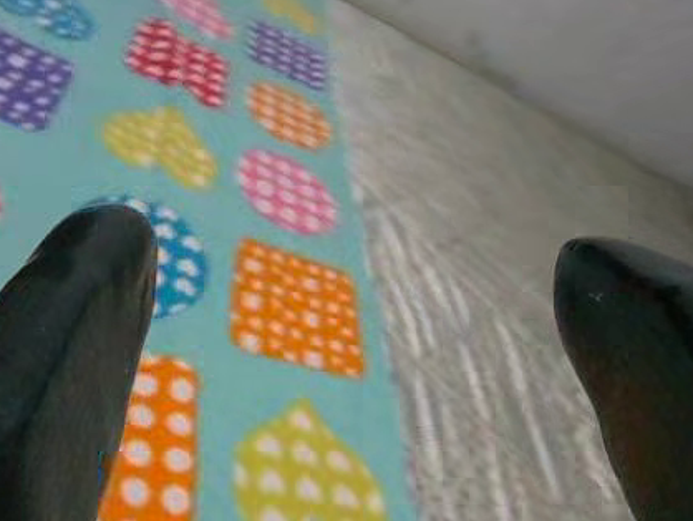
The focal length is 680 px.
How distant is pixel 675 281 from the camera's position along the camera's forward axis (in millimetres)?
82

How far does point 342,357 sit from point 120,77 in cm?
39.7

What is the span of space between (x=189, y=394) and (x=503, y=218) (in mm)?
661

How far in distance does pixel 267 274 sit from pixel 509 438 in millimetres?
289

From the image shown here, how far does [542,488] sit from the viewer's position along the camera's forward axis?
2.186ft

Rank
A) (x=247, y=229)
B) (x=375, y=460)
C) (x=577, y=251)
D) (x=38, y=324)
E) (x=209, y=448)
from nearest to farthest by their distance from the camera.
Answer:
(x=38, y=324)
(x=577, y=251)
(x=209, y=448)
(x=375, y=460)
(x=247, y=229)

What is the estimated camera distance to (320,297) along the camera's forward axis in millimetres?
676

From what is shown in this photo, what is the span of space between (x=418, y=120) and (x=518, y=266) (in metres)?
0.320

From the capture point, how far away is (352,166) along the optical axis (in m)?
0.894

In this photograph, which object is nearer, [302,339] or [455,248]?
[302,339]

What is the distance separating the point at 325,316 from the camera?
2.168 ft

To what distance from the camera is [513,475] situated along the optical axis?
2.154 feet

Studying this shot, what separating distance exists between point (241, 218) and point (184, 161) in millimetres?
87

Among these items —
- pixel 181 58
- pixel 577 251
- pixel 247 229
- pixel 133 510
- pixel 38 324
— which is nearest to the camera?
pixel 38 324

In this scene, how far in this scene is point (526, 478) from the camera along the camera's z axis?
66.3cm

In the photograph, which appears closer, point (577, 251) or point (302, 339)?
point (577, 251)

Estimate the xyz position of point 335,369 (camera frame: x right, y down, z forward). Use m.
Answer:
(-0.010, 0.097, 0.619)

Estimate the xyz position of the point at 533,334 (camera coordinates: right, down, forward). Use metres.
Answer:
(0.230, 0.090, 0.853)

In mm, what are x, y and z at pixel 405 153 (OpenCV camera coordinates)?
(89, -160, 1012)

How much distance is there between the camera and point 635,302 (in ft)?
0.274

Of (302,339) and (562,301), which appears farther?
(302,339)

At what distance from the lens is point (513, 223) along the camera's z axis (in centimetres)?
105.4

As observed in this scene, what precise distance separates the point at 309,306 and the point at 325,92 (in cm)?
44.7
